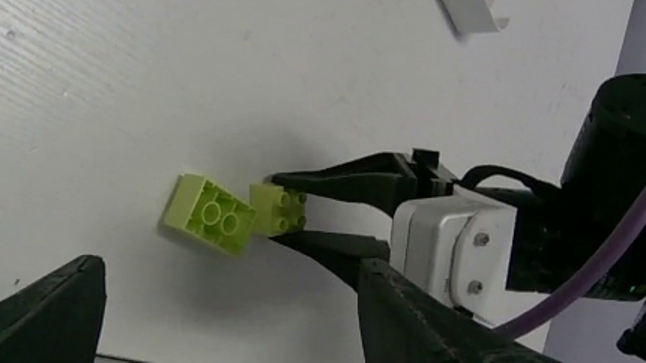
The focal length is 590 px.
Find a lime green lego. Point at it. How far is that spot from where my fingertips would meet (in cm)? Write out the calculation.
Where the fingertips would meet: pixel (228, 270), depth ≈ 14.9 cm
Lime green lego: pixel (209, 213), depth ≈ 33.4 cm
Ahead = object depth - fingertip depth = 33.4 - 14.9 = 18.5 cm
Right of the fingertips ≈ -1.8 cm
Down from the fingertips ≈ -1.1 cm
Distance = sqrt(ahead^2 + right^2 + down^2) = sqrt(18.5^2 + (-1.8)^2 + (-1.1)^2) = 18.6 cm
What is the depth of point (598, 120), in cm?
25.8
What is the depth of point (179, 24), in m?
0.323
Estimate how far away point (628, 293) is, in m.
0.299
